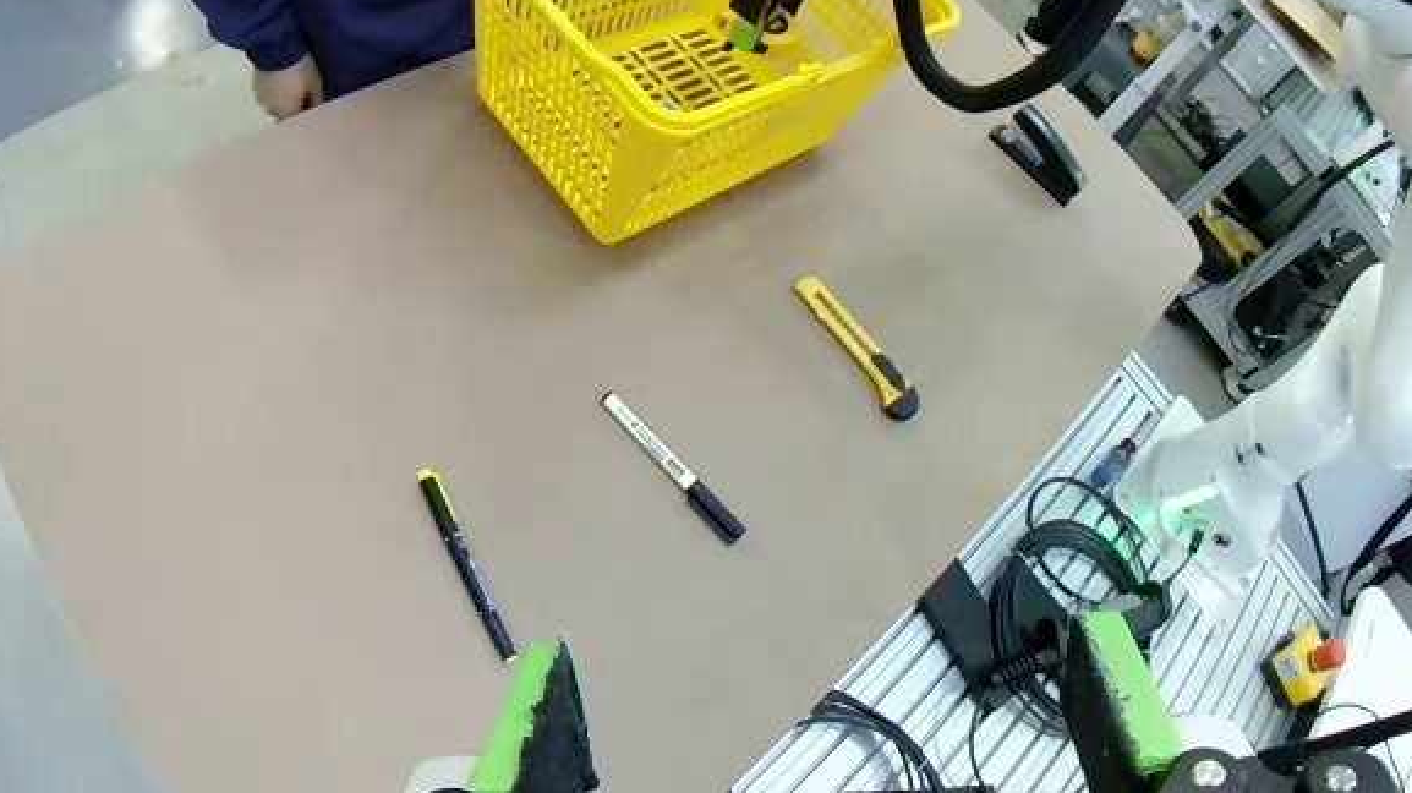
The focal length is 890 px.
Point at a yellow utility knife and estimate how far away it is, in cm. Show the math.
Pixel: (896, 395)
Edges: (809, 278), (912, 418)
Apparent span = √((912 - 809)² + (418 - 278)²) = 174 px
Real span ≈ 14.4 cm
Depth = focal length · real span / apparent span = 890 · 14.4 / 174 = 73.7 cm
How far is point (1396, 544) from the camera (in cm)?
201.3
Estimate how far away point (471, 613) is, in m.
0.516
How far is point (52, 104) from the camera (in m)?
1.419
